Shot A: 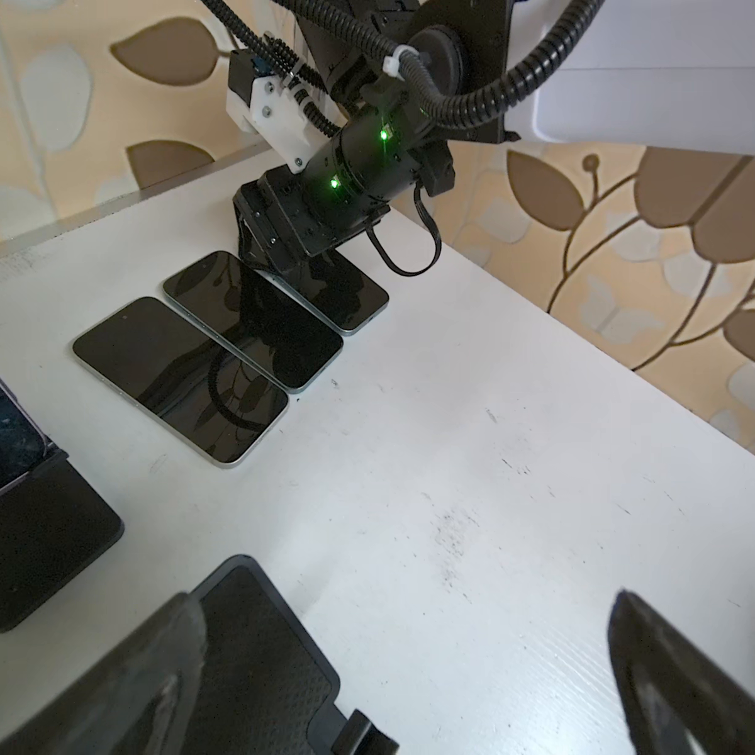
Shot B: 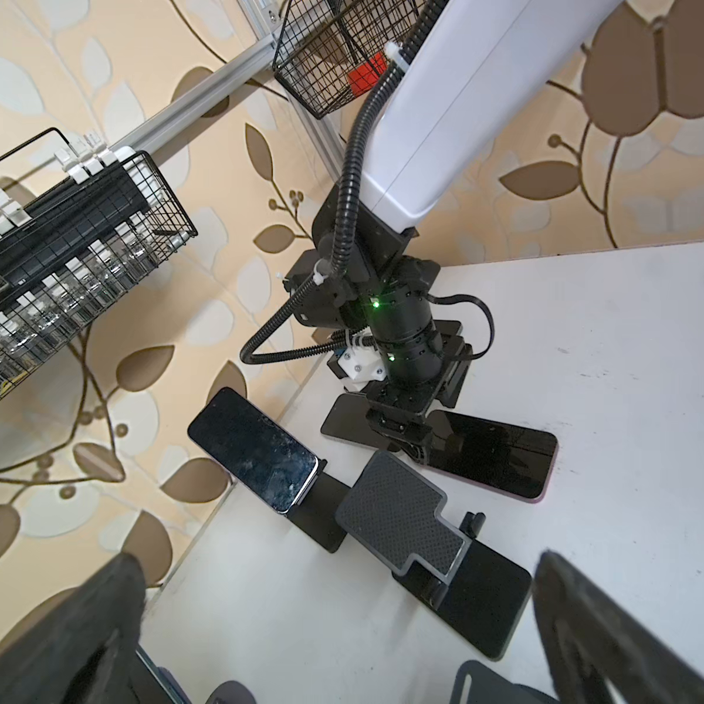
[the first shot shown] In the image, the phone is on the left.
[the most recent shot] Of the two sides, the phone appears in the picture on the left.
